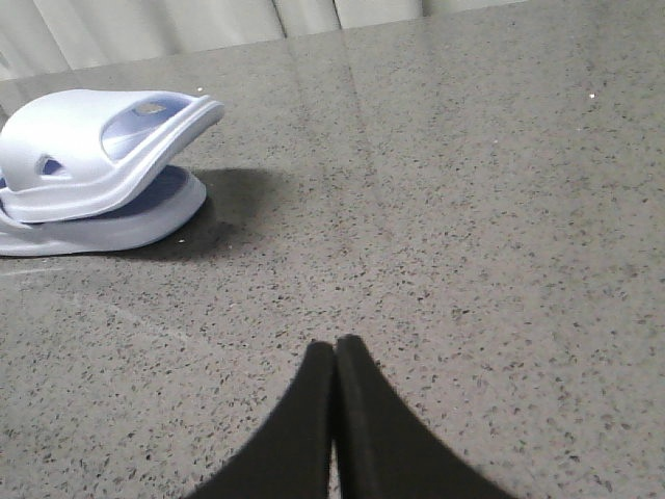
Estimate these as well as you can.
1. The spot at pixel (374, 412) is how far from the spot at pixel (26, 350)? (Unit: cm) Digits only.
28.7
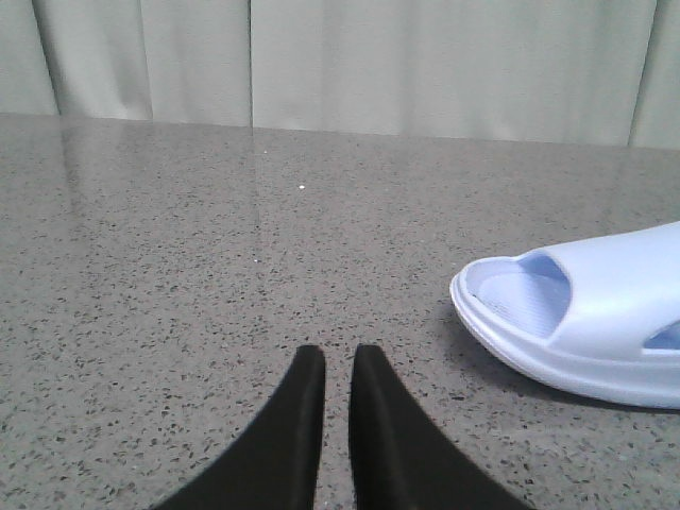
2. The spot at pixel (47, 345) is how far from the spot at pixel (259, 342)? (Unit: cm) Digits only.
9.8
